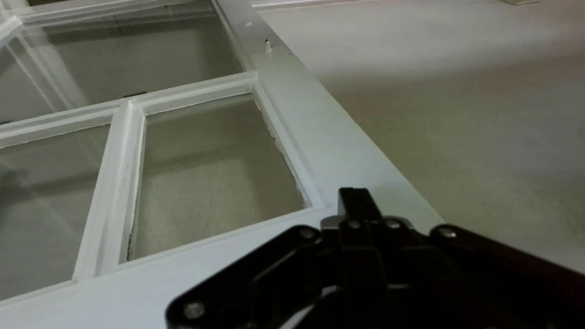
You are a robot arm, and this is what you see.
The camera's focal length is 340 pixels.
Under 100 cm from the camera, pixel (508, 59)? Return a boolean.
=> true
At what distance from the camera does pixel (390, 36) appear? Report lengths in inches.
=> 29.4 in
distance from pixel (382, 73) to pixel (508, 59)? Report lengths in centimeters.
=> 25.9 cm
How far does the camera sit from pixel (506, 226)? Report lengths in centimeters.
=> 35.1 cm
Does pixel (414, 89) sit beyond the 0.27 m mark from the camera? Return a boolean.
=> true
